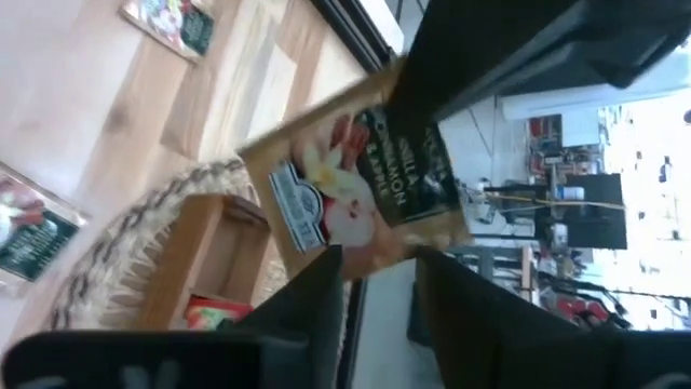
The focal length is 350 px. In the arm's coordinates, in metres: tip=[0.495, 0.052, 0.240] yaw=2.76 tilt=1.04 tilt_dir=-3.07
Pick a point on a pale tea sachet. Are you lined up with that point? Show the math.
Pale tea sachet: at (351, 188)
Going straight down, the gripper lands at: (309, 249)
Offset right in the image ≈ 0.003 m
Offset up in the image ≈ 0.022 m
Image right, in the arm's axes = (cos(yaw), sin(yaw)) = (cos(2.76), sin(2.76)) = (-0.928, 0.372)
Image up, in the arm's axes = (-sin(yaw), cos(yaw)) = (-0.372, -0.928)
Move = offset right × image right + offset up × image up = 0.003 × (-0.928, 0.372) + 0.022 × (-0.372, -0.928) = (-0.011, -0.019) m
New position = tip + move = (0.495, 0.052) + (-0.011, -0.019) = (0.484, 0.033) m
Length of the move = √((-0.011)² + (-0.019)²) = 0.022 m
Lined up (within 0.02 m)? 0.022 ≥ 0.02, so no
